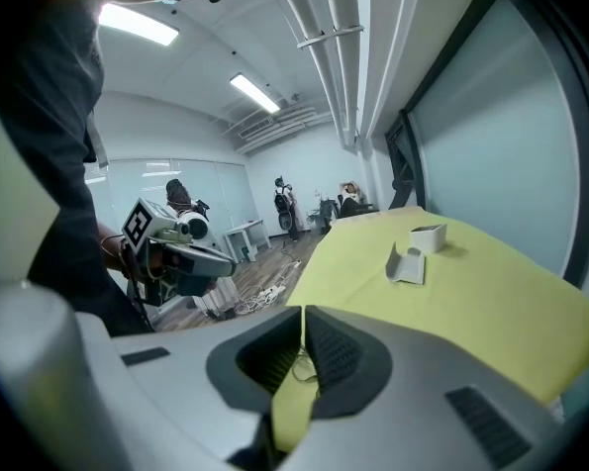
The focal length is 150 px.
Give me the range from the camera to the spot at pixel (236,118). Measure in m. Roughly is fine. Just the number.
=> 2.79
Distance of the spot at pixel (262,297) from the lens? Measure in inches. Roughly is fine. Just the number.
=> 67
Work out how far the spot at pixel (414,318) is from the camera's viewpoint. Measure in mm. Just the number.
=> 229
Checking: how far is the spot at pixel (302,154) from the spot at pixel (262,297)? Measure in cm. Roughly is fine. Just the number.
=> 330
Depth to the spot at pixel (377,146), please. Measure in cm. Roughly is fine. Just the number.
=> 212
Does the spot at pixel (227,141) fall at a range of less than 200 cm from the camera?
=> No.
